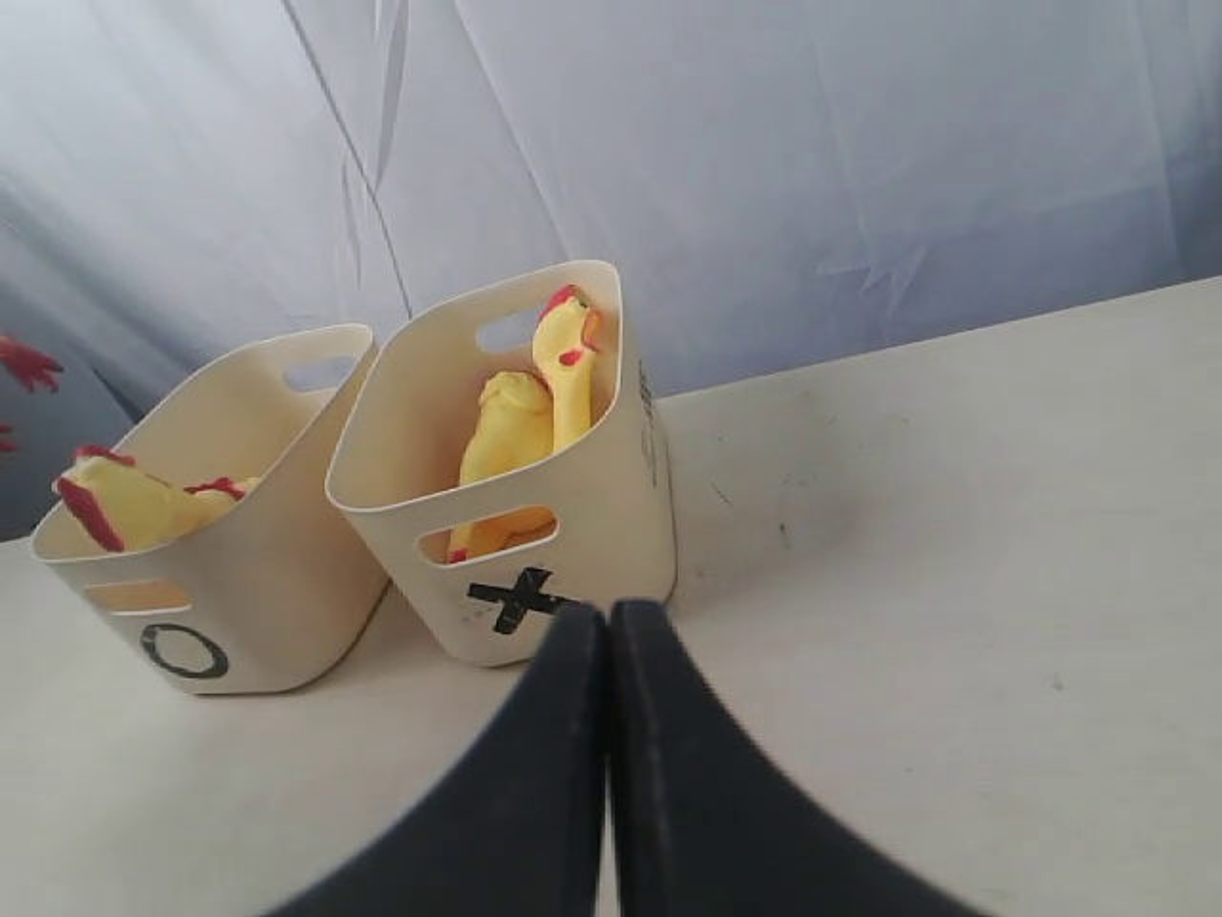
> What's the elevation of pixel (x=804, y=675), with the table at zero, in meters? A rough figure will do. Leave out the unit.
0.00
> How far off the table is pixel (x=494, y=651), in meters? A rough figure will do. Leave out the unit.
0.02
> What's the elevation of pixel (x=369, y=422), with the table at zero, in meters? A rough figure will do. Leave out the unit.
0.13
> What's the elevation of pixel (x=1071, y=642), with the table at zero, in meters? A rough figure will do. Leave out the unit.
0.00
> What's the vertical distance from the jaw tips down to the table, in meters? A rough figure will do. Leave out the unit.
0.30
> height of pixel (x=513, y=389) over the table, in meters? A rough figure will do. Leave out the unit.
0.09
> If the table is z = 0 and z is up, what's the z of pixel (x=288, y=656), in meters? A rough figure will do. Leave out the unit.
0.03
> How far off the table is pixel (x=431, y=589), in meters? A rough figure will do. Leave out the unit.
0.08
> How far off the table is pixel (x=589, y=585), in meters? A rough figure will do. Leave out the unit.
0.05
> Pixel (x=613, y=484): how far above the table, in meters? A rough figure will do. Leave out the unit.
0.11
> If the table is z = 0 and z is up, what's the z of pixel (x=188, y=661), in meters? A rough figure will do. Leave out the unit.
0.04
